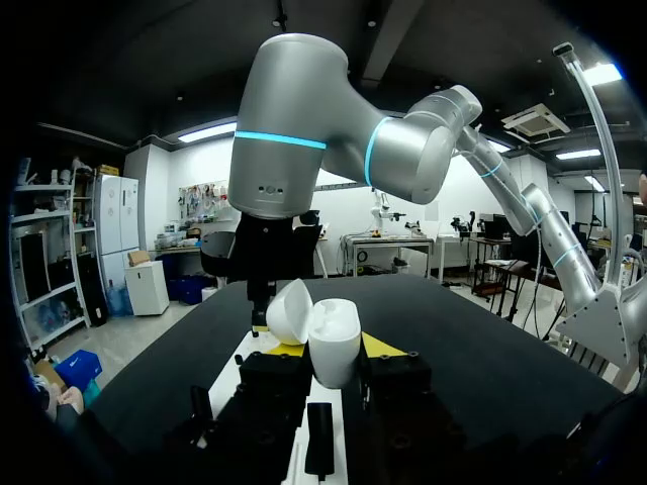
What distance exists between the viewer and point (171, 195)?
282.1 cm

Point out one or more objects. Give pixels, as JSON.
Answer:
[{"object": "case", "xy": [333, 345]}]

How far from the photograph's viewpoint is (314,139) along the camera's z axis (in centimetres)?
17.2

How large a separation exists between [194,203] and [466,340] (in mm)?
3778

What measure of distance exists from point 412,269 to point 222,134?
3.778m

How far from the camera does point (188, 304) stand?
225.0 centimetres

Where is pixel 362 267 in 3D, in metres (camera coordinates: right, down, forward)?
(0.332, 0.177, 2.953)

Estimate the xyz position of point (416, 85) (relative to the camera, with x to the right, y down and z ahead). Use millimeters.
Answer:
(1199, -2619, 2366)

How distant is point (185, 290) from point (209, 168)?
1.981m

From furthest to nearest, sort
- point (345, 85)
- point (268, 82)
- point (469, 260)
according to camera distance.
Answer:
point (469, 260) > point (345, 85) > point (268, 82)

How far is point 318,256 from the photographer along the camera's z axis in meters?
2.882

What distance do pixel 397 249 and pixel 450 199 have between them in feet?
4.145

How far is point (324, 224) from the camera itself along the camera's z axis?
2.952 meters

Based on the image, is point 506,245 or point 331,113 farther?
point 506,245

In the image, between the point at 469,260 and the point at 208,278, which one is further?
the point at 469,260

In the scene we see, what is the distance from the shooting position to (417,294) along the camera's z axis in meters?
0.541

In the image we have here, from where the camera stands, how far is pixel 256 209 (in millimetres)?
188

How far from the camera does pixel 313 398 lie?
196 mm
